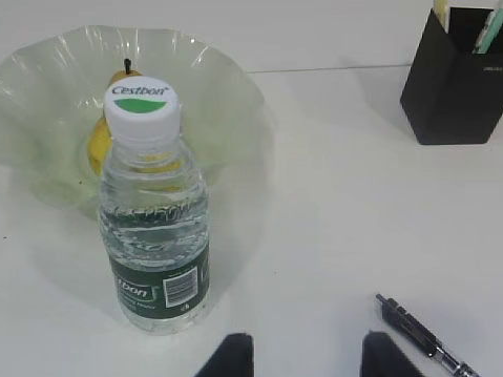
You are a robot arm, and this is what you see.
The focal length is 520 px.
Across, is the bottle at (158, 210) bigger than 70 mm?
=> no
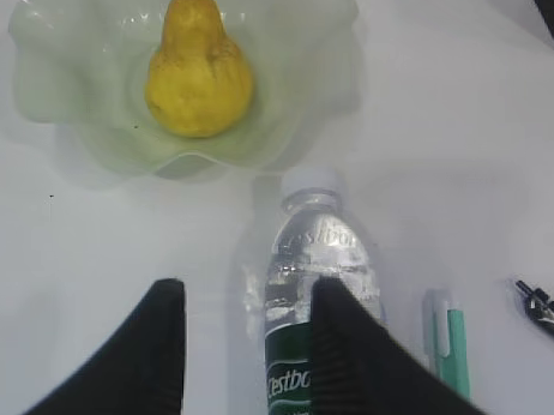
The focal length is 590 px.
Across, is the pear at (197, 79) bigger than 140 mm?
=> no
